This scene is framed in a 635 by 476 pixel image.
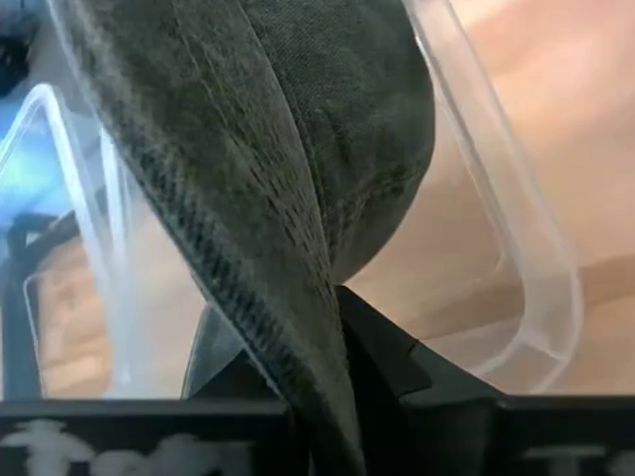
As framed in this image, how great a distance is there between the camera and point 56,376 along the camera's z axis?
0.552m

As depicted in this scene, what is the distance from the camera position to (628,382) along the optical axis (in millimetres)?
224

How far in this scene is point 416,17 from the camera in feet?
1.022

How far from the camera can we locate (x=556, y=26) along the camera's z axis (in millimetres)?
260

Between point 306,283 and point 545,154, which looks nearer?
point 306,283

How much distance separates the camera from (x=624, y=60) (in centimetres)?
23.9

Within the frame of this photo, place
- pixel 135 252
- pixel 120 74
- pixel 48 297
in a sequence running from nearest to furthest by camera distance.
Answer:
1. pixel 120 74
2. pixel 135 252
3. pixel 48 297

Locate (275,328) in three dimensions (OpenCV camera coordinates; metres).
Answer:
(-0.006, 0.013, 0.065)

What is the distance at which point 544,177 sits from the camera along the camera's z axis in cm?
25.5

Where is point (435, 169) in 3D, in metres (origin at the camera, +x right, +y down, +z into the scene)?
(0.076, -0.044, 0.292)

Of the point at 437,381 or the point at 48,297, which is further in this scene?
the point at 48,297

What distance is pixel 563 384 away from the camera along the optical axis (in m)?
0.239

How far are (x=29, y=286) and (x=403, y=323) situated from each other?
23.22 inches

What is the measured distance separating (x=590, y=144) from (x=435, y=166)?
84mm

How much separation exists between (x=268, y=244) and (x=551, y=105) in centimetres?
24.6

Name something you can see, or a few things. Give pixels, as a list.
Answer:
- dark grey hat (302,154)

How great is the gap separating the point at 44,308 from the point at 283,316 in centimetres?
65.7

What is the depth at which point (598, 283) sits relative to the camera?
0.771ft
